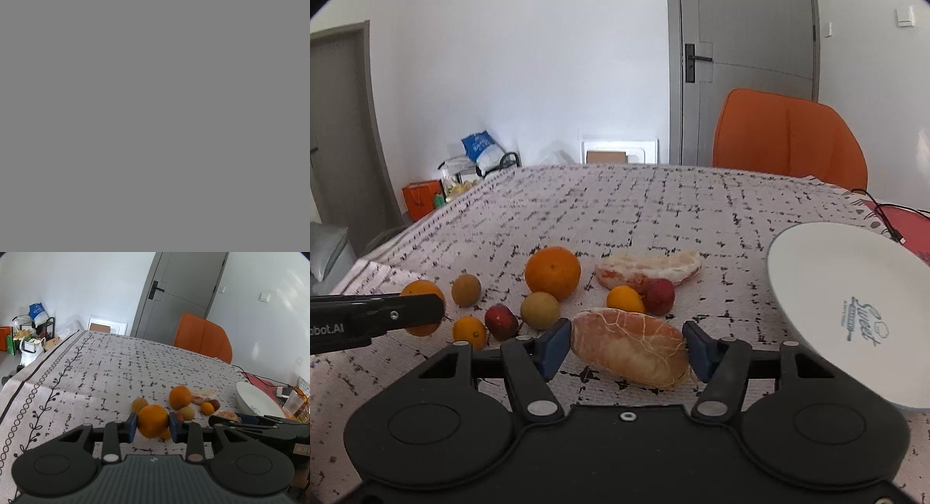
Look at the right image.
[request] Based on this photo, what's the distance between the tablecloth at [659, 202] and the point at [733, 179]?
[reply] 15 cm
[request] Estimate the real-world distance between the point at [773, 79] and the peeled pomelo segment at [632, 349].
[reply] 171 cm
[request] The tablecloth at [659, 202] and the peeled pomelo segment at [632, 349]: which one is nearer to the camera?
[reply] The peeled pomelo segment
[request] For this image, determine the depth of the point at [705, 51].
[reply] 123 cm
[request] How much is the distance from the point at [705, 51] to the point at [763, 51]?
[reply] 33 cm
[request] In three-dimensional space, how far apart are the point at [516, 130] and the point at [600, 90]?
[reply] 63 cm
